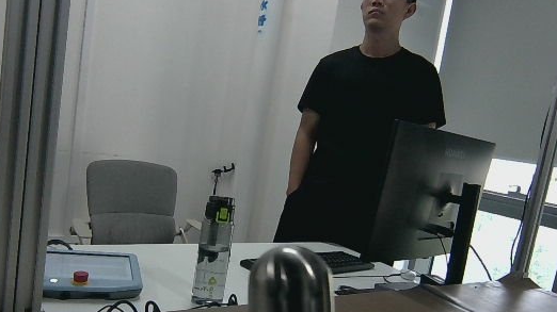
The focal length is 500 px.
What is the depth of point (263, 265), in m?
0.122
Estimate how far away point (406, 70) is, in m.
1.736
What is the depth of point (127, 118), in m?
2.573
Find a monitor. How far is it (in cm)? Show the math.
Pixel: (436, 168)
Edges: (412, 257), (444, 131)
Size in the image = sqrt((444 - 412)^2 + (257 - 131)^2) = 130 px
Actual size: about 31.4 cm
Distance from the camera = focal length * actual size / size in the image = 500 * 31.4 / 130 = 120.8 cm
